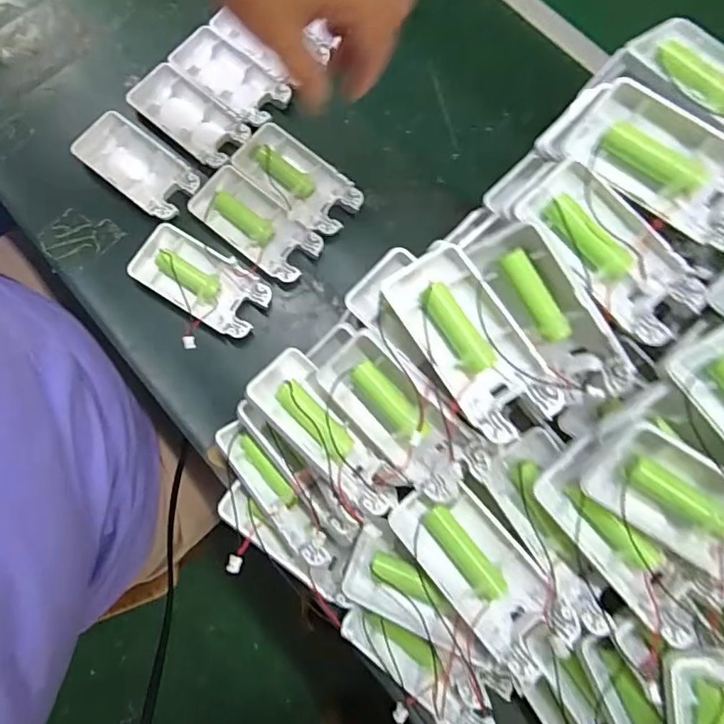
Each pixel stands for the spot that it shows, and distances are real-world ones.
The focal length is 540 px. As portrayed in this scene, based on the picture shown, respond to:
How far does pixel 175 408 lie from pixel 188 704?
869 mm

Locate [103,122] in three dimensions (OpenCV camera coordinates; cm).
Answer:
(-19.4, -17.9, 35.7)

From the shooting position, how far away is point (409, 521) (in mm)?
310

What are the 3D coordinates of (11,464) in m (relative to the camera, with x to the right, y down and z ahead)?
(-0.161, 0.045, 0.232)

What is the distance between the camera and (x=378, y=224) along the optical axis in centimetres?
38.0

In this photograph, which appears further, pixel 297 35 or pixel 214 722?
pixel 214 722

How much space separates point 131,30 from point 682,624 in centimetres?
52.0

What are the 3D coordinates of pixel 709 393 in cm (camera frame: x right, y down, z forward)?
(15.3, 1.0, 26.9)

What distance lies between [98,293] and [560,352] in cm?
29.3

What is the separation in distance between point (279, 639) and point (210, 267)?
883 mm

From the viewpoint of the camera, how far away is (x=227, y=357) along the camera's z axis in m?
0.35

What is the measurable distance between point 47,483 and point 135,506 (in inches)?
6.01

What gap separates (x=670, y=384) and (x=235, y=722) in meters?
1.00

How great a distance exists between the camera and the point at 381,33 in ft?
0.79

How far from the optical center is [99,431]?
0.34 metres

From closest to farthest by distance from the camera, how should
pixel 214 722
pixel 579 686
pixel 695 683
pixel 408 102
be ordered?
1. pixel 695 683
2. pixel 579 686
3. pixel 408 102
4. pixel 214 722

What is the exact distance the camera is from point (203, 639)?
1.02 m

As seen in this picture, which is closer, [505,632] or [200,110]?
[505,632]

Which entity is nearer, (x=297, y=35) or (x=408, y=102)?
(x=297, y=35)

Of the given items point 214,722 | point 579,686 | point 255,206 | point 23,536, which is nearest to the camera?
point 23,536

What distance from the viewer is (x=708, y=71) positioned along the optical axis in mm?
282

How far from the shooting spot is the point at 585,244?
275mm

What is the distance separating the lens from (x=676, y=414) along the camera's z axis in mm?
281
